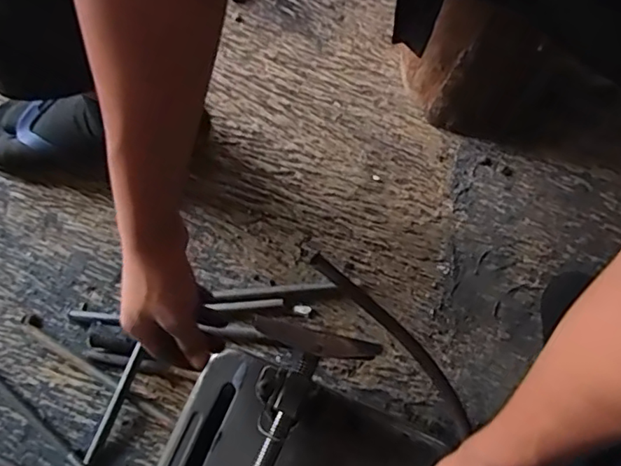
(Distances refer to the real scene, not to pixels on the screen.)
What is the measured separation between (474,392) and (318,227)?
24.3 cm

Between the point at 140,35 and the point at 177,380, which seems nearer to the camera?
the point at 140,35

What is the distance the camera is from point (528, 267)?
1.996 feet

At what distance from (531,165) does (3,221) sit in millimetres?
610

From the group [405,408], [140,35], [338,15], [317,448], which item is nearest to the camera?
[140,35]

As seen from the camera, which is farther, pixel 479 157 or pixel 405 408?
pixel 479 157

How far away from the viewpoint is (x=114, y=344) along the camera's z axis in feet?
1.875

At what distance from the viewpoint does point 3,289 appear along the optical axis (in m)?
0.607

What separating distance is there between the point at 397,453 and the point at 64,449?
0.339 m

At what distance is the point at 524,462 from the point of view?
352 mm

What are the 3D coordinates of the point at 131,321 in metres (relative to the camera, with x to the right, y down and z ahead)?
(-0.138, 0.069, 0.423)

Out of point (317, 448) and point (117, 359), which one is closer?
point (317, 448)

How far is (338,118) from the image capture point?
674 mm

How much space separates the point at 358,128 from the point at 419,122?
2.83 inches

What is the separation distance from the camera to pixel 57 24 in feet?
1.679

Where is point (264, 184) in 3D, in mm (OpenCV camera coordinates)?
(-54, -56, 648)

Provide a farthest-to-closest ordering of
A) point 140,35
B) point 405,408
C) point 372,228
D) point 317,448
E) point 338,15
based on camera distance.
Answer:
1. point 338,15
2. point 372,228
3. point 405,408
4. point 317,448
5. point 140,35

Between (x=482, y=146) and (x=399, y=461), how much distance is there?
36.8cm

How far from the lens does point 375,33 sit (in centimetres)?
71.5

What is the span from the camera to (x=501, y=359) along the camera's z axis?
578 mm

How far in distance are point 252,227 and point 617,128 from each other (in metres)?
0.443

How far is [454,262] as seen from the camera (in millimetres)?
613

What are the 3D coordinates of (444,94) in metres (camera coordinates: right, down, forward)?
(0.146, -0.151, 0.619)
